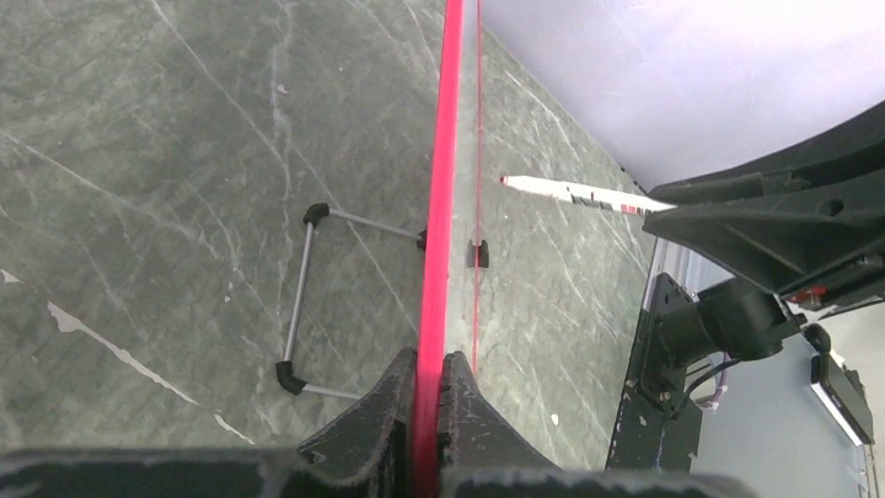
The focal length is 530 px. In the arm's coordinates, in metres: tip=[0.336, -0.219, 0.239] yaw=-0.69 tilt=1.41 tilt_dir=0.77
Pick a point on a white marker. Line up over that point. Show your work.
White marker: at (574, 193)
Where the gripper would land: (231, 477)
Offset right in the image: about 0.095 m
Offset up in the image: about 0.120 m
Image right, in the arm's axes = (cos(yaw), sin(yaw)) = (cos(-0.69), sin(-0.69)) = (0.771, -0.637)
Image up, in the arm's axes = (-sin(yaw), cos(yaw)) = (0.637, 0.771)
Move = offset right * image right + offset up * image up = 0.095 * (0.771, -0.637) + 0.120 * (0.637, 0.771) = (0.150, 0.032) m
Goal = tip + move = (0.336, -0.219) + (0.150, 0.032) = (0.486, -0.187) m
Distance to move = sqrt(0.150^2 + 0.032^2) = 0.153 m
Lined up before the move (within 0.02 m)? 0.153 >= 0.02, so no
